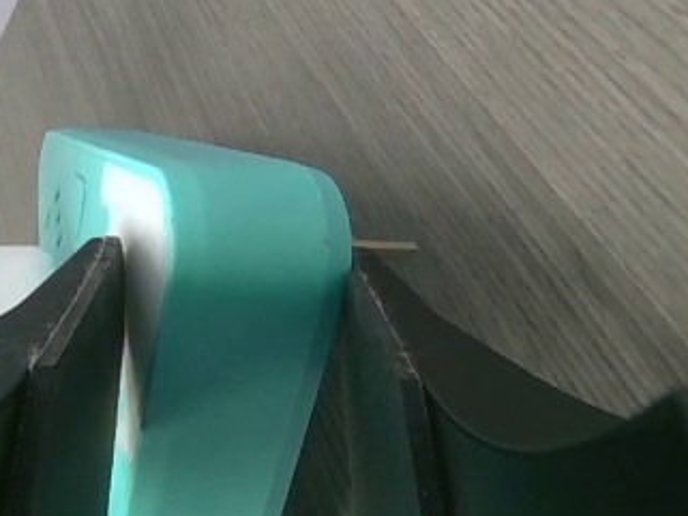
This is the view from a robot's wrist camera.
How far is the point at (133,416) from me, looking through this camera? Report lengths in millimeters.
It's 133 mm away.
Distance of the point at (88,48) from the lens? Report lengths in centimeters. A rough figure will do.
That's 31 cm.
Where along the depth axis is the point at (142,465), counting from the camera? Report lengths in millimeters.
About 136 mm.
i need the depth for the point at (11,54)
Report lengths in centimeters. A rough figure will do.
About 37 cm.
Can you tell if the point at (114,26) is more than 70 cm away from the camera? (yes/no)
No
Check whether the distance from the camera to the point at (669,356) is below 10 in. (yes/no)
Yes
